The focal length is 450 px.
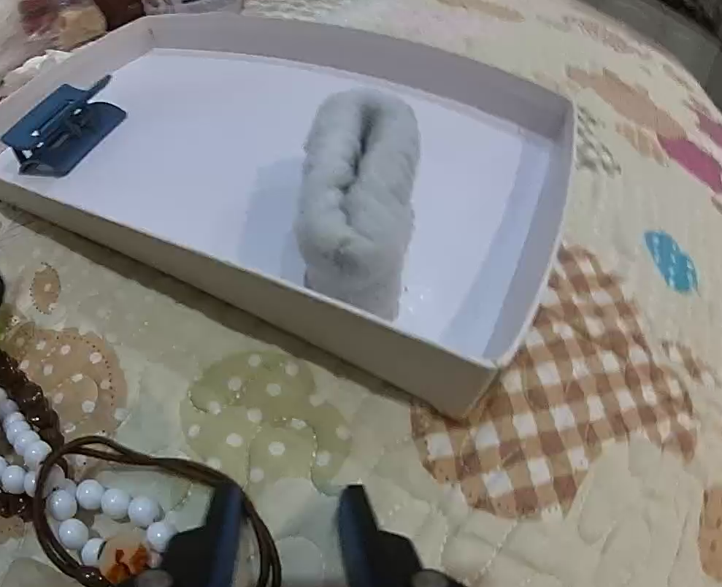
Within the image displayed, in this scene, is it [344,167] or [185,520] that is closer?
[185,520]

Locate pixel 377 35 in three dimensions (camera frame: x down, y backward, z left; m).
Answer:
(-0.171, -0.260, -0.018)

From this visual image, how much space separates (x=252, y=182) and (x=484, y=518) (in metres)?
0.17

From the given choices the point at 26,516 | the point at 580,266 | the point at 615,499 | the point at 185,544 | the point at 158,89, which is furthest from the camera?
the point at 158,89

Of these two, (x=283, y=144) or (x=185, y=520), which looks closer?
(x=185, y=520)

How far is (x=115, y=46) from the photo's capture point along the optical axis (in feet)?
0.95

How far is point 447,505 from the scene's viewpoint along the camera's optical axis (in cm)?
12.1

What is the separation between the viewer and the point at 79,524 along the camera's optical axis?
9.4 cm

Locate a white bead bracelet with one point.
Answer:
[12,453]

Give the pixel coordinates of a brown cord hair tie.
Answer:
(158, 466)

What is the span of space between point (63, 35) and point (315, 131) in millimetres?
371

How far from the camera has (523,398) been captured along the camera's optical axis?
0.14 metres

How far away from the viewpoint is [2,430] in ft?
0.39

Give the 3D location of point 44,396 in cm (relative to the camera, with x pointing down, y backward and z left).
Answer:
(3.2, -12.6, 11.1)

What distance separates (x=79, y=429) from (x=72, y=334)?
0.137 ft

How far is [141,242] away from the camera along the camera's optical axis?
14.4 cm

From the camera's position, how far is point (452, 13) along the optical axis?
1.365 feet

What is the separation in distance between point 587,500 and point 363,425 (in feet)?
0.27

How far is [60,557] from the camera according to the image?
0.08 m
